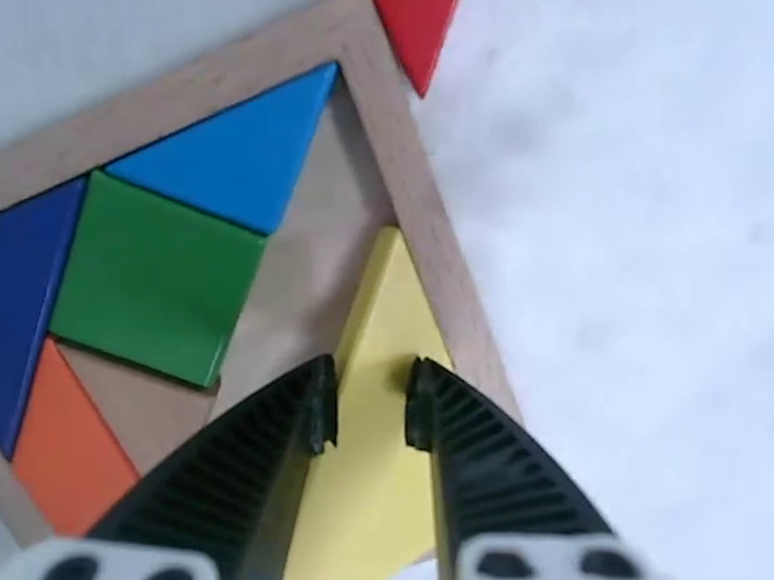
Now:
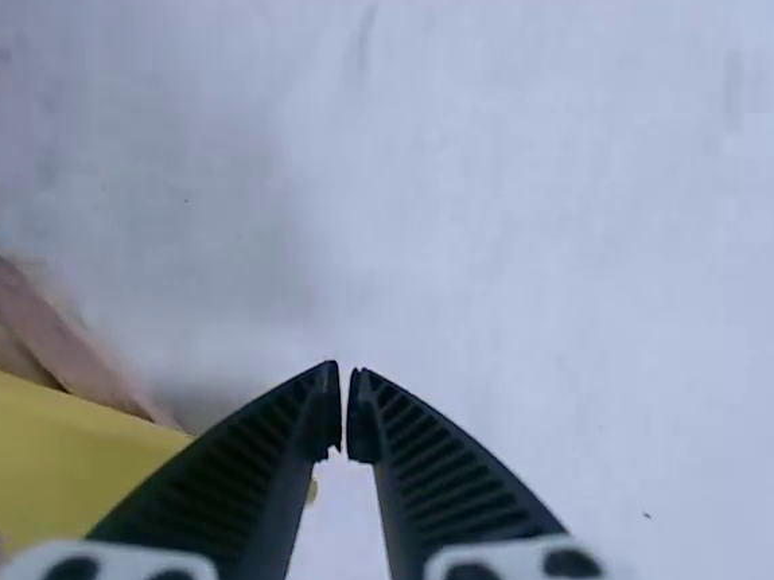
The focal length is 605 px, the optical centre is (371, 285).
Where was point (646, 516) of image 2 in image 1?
out of view
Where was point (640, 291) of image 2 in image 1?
out of view
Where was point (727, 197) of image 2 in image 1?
out of view
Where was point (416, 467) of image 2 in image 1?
on the gripper
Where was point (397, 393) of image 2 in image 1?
on the gripper
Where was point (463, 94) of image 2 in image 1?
out of view
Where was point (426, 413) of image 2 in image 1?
on the gripper
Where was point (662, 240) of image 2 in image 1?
out of view
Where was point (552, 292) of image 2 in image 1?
out of view
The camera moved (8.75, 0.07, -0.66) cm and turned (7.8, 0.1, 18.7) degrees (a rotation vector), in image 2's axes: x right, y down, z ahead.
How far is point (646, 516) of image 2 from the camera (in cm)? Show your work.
In image 1: out of view, so can't triangulate
Depth by eye ≈ 16.0 cm
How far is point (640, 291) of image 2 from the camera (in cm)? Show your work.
In image 1: out of view, so can't triangulate
Depth by eye ≈ 14.8 cm
